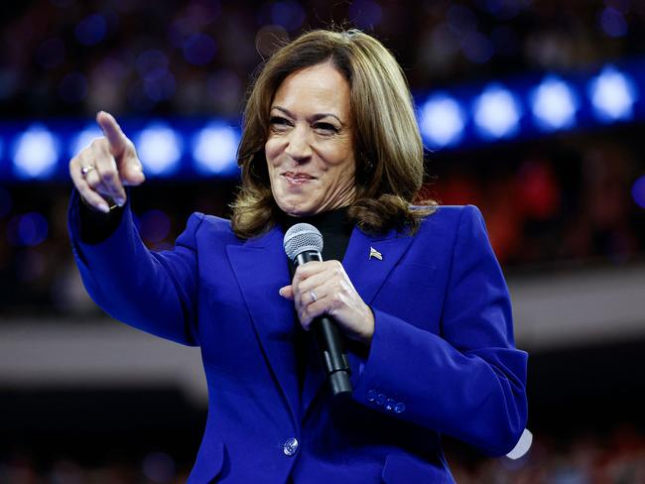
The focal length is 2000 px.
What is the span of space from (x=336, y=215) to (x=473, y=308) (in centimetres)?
49

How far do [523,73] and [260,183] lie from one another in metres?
11.4

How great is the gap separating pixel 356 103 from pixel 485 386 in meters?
0.74

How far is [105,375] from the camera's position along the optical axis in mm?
14617

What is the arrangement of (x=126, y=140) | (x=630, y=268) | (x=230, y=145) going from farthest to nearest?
(x=230, y=145), (x=630, y=268), (x=126, y=140)

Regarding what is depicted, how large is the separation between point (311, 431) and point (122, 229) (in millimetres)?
458

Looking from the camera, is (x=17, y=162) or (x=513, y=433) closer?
(x=513, y=433)

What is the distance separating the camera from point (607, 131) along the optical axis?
15281 mm

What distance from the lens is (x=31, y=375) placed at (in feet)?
48.2

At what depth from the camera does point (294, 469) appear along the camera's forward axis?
3236 millimetres

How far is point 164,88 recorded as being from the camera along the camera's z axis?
1642 centimetres

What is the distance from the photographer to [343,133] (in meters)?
3.76

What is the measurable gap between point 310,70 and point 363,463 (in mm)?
877

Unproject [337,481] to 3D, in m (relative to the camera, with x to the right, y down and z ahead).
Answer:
(0.02, 0.38, 3.21)

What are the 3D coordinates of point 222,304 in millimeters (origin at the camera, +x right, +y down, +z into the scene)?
(-176, 111, 3521)

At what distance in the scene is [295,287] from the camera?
3.11 meters

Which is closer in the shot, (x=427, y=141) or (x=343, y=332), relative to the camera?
(x=343, y=332)

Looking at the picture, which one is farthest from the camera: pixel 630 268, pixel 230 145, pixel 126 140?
pixel 230 145

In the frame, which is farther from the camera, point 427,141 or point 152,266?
point 427,141

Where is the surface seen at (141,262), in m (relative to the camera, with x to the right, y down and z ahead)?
(-0.30, 0.03, 3.35)

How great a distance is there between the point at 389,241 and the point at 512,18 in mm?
11885

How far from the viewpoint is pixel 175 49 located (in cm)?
1672

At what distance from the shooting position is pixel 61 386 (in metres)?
14.9
